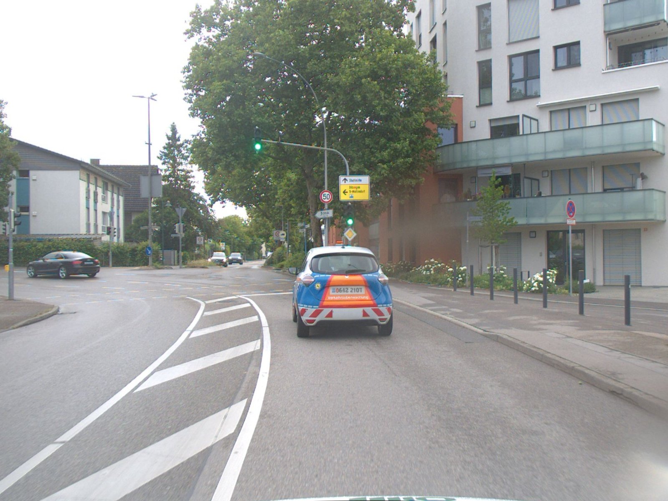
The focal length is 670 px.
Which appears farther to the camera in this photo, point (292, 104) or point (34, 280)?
point (34, 280)

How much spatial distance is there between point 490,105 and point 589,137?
6.69 m

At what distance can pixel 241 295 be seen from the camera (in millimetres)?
23158

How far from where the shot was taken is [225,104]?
3178 cm

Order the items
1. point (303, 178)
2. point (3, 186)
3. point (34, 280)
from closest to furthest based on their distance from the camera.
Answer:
point (34, 280) < point (303, 178) < point (3, 186)

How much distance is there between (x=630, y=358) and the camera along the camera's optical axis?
8349 millimetres

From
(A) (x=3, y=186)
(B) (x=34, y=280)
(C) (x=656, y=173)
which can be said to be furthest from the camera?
(A) (x=3, y=186)

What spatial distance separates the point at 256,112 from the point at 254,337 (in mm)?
20950

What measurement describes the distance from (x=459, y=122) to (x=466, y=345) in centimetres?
2744

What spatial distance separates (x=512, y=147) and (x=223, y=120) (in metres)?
13.9

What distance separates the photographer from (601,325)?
11.9 meters

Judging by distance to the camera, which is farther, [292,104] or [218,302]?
[292,104]

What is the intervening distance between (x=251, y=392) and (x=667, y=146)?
28.1 meters

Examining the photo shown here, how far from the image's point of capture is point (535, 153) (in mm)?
31680

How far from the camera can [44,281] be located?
115 ft

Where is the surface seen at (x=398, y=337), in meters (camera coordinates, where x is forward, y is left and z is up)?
(11.58, -1.11, -1.43)

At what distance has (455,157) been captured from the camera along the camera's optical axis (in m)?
34.5

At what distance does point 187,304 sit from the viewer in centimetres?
2066

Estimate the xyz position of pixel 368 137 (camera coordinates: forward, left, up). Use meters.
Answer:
(34.46, -1.76, 5.52)

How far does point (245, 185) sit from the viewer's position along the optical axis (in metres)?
59.3

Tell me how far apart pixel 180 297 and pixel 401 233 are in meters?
20.8

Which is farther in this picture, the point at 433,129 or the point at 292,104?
the point at 433,129

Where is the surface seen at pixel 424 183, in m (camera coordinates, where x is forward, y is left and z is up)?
(36.32, -4.92, 3.48)
